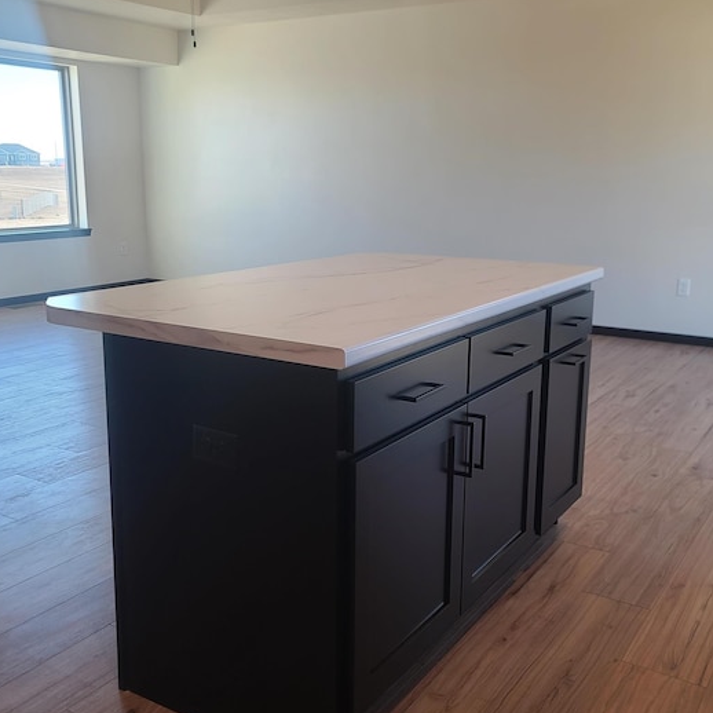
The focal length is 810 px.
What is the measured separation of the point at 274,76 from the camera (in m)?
7.09

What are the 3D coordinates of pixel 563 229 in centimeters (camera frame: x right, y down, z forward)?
(152, -94, 591)

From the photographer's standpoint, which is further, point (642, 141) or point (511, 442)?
point (642, 141)

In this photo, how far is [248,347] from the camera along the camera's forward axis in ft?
4.90

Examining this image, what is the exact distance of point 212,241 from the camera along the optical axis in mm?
7821

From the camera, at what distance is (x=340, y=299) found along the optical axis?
1.91 metres

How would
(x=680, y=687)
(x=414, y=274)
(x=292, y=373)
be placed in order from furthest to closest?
(x=414, y=274)
(x=680, y=687)
(x=292, y=373)

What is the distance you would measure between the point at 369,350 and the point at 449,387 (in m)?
0.40

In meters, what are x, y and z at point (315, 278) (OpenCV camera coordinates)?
(-0.11, -0.22, 2.24)

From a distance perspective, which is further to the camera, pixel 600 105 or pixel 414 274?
pixel 600 105

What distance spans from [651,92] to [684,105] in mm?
237

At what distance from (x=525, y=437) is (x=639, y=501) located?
978mm

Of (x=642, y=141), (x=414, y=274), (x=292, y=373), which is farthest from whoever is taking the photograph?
(x=642, y=141)

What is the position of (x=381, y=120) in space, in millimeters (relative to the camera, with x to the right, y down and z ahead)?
(209, -1928, 6592)

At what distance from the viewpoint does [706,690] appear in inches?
74.1

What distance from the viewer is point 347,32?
660cm

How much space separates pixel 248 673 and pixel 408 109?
5450mm

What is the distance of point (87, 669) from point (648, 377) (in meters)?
3.71

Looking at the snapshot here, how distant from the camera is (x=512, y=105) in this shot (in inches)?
234

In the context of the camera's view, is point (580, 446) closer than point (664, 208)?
Yes

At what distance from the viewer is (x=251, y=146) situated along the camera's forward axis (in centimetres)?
739

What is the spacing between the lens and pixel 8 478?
125 inches

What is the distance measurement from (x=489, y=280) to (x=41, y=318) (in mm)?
5130
